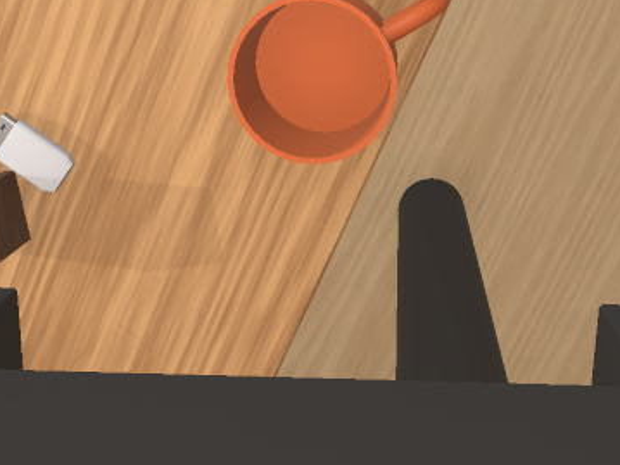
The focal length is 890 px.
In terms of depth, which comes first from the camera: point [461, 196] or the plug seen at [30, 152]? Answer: plug seen at [30, 152]
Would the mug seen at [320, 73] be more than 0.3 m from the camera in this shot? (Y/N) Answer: Y
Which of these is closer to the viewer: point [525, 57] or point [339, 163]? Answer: point [339, 163]
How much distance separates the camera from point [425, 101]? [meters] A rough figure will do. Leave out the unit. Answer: 1.17
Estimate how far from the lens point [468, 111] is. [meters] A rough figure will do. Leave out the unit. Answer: 1.16
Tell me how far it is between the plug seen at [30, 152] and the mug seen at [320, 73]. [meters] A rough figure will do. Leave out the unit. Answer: 0.18
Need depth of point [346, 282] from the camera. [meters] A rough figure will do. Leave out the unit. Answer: 1.25
